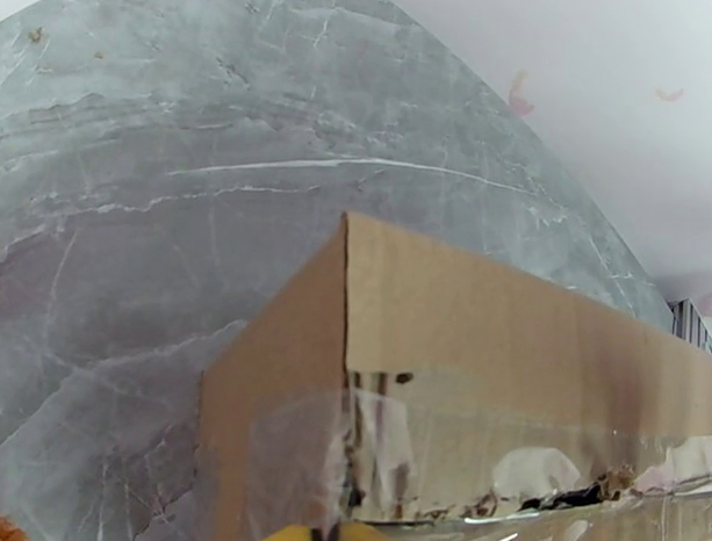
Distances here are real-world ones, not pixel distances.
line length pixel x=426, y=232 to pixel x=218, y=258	155 millimeters
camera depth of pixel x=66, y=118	251 millimeters
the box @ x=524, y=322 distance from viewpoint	124 millimeters
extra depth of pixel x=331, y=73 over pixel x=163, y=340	141 millimeters
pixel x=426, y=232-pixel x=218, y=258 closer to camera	pixel x=218, y=258
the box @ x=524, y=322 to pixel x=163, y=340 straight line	181 millimeters
